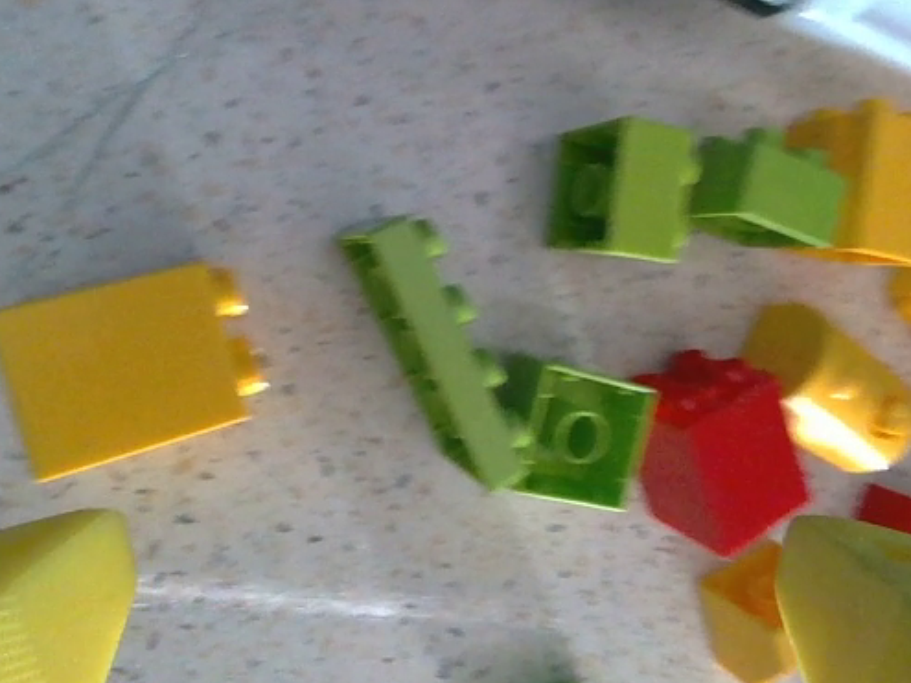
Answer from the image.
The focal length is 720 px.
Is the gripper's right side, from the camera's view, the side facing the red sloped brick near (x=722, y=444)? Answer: Yes
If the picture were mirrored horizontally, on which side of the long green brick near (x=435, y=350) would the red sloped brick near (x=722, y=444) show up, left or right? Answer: Left
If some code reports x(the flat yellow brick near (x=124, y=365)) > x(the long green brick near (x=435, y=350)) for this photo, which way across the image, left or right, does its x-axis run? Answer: Left
